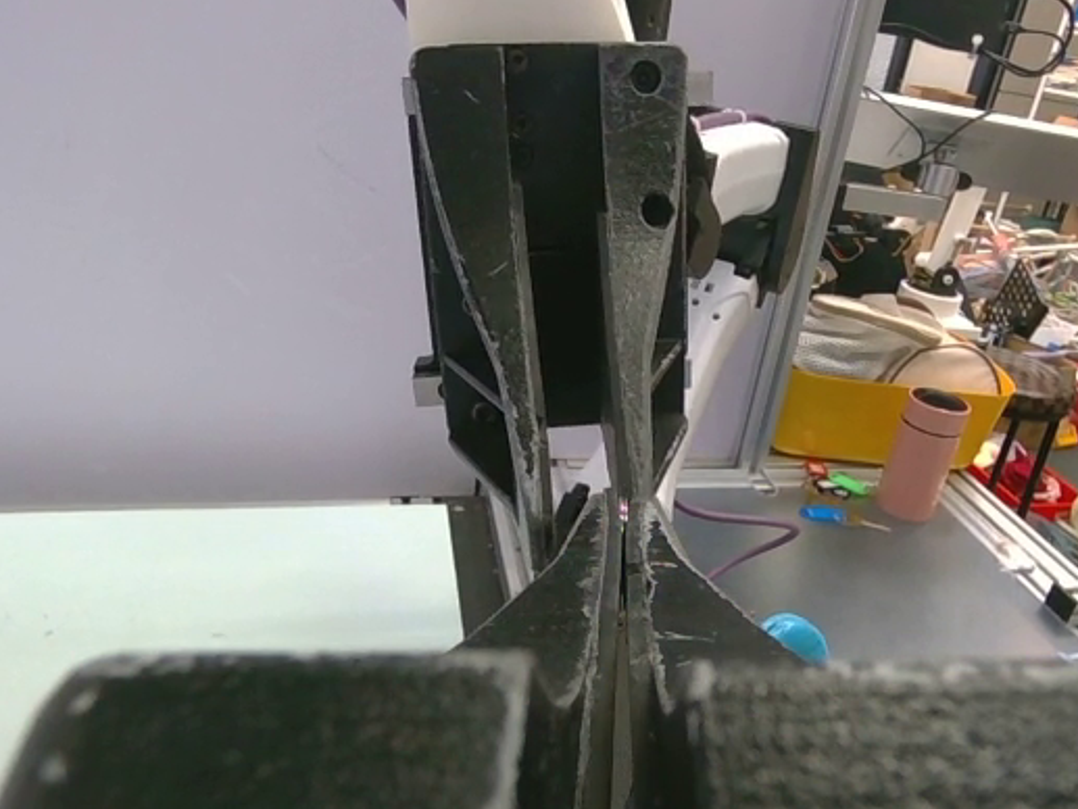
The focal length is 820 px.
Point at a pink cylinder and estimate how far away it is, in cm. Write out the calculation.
Pixel: (920, 461)
Endpoints: (900, 518), (943, 392)
Span in pixels = √((943 - 900)² + (518 - 392)²) = 133 px
Real span ≈ 14.4 cm
Depth = focal length · real span / span in pixels = 820 · 14.4 / 133 = 88.8 cm
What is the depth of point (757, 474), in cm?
92.8
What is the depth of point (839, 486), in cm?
91.7
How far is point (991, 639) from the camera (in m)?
0.717
